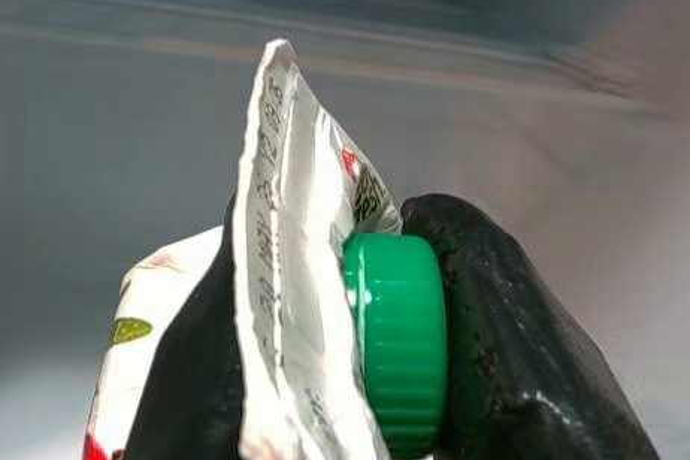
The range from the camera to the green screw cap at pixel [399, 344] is 6.7 centimeters.
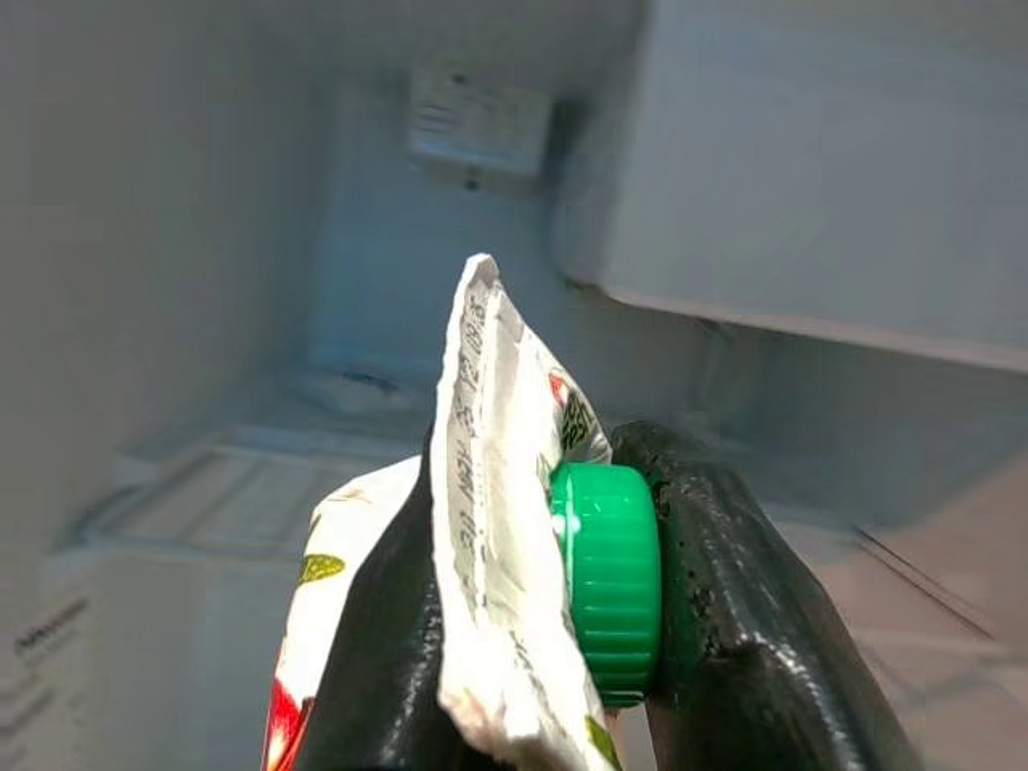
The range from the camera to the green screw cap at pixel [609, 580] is 6.8 centimeters.
